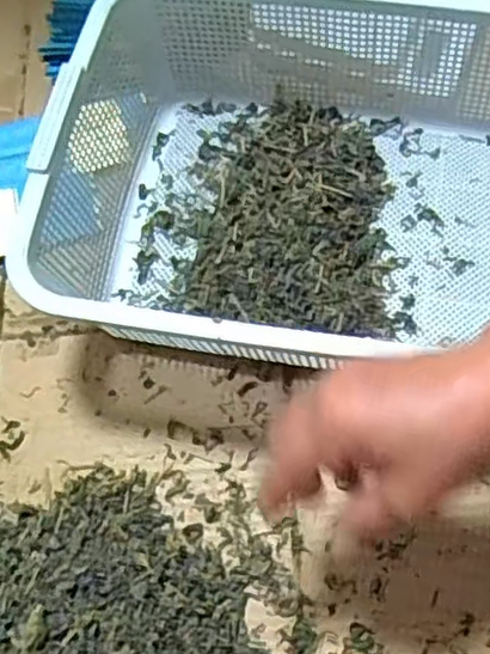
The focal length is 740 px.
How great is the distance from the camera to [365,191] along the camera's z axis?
544mm

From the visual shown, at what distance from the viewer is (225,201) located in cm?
54.5

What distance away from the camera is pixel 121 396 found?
524 mm

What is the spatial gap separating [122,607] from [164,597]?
2.8cm

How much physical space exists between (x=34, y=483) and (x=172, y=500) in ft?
0.31

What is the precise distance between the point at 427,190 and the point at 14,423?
0.34 metres

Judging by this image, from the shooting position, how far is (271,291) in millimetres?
501

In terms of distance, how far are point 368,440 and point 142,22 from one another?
0.38 metres

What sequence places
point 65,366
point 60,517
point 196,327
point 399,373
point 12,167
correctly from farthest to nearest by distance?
point 12,167, point 65,366, point 60,517, point 196,327, point 399,373

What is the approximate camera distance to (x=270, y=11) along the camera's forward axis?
53.2 centimetres

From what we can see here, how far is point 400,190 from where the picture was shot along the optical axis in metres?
0.55

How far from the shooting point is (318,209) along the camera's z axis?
528 mm

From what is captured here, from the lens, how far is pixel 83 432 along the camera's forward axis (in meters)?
0.52

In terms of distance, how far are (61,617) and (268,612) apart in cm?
12.3

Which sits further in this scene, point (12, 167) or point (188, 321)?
point (12, 167)

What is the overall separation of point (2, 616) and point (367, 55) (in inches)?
17.64

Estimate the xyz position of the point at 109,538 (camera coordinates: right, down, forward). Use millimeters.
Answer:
(-82, 131, 462)

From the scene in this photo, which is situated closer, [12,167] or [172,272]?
[172,272]

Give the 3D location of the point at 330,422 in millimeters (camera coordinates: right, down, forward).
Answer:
(38, 42, 320)

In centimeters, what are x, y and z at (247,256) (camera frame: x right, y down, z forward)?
(0.3, -4.8, 51.5)

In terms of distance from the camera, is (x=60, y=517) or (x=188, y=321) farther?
(x=60, y=517)

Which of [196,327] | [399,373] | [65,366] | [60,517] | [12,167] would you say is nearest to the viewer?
[399,373]

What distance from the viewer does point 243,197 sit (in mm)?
540
